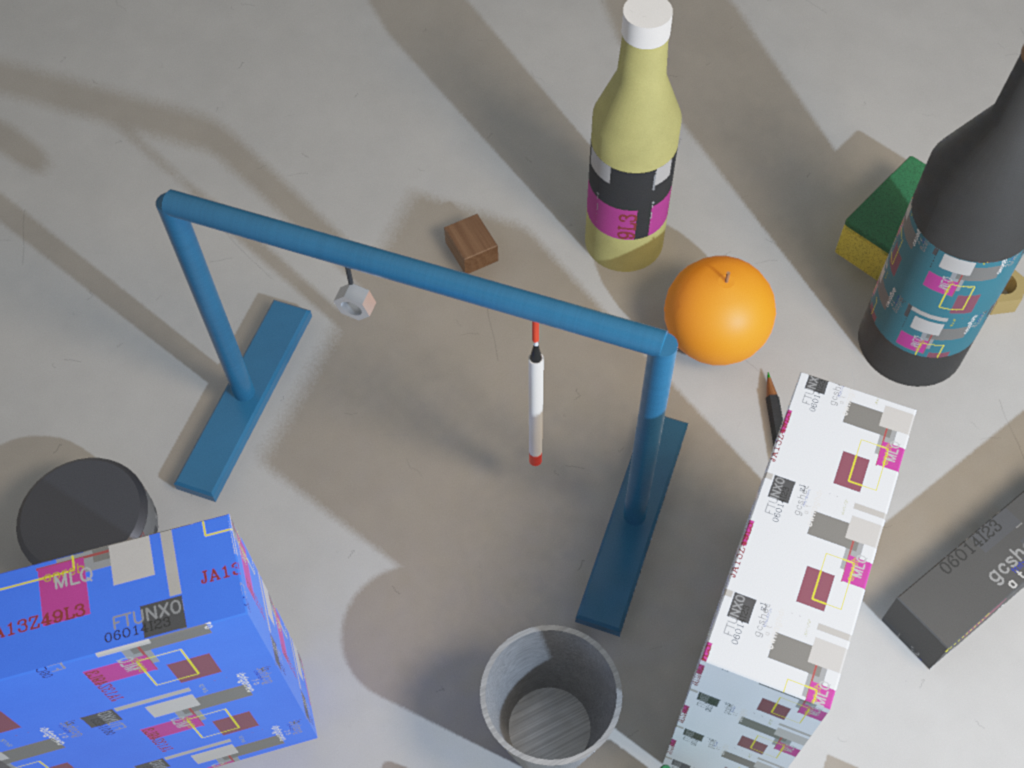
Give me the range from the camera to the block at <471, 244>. About 93.9 centimetres.
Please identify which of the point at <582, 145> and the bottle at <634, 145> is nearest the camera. The bottle at <634, 145> is closer to the camera.
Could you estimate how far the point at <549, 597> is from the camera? Approximately 81.9 centimetres.
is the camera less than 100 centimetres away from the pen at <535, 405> yes
